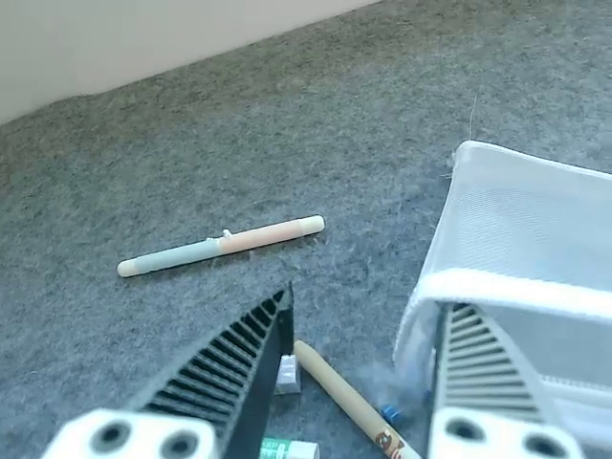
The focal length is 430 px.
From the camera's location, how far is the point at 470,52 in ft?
1.276

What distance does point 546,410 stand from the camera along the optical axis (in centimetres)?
7.8

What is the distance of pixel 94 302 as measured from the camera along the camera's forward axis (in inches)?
11.35

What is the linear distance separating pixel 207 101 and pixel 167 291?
20.3 cm

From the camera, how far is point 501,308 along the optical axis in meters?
0.117

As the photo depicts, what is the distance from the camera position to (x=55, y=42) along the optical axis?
41.0cm

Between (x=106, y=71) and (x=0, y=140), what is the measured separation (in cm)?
12.4

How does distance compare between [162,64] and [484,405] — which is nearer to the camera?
[484,405]

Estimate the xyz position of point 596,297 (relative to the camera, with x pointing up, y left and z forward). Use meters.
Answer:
(-0.018, -0.076, 0.113)

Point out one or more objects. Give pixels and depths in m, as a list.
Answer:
- beige wooden pen (339,392): 0.219 m
- pastel green-and-peach pen (222,246): 0.290 m

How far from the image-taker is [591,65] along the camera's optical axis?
351mm

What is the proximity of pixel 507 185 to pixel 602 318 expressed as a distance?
173 mm

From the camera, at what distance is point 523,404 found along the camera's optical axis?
0.264 ft

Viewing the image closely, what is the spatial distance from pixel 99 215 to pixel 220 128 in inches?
4.84

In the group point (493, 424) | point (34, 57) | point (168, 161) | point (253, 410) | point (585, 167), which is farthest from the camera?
point (34, 57)

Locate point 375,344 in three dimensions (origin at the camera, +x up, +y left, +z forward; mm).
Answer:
(-63, -39, 239)

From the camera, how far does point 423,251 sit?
26.9cm

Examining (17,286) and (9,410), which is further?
(17,286)
